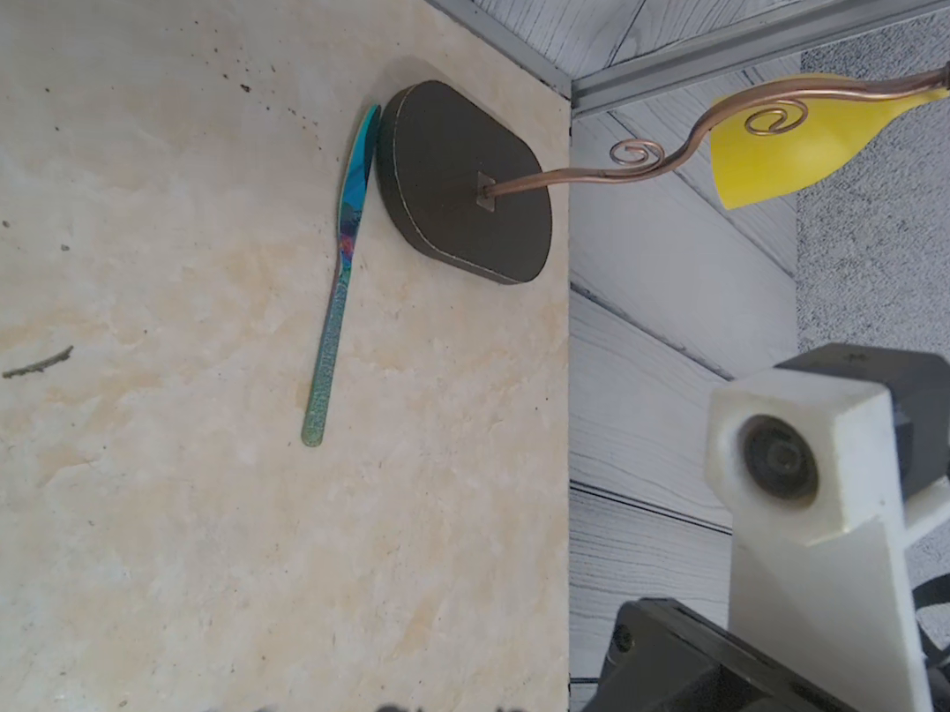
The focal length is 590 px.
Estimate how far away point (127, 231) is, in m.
0.286
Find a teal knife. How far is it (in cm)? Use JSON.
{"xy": [336, 288], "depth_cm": 38.7}
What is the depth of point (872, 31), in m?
0.521
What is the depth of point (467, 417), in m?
0.509
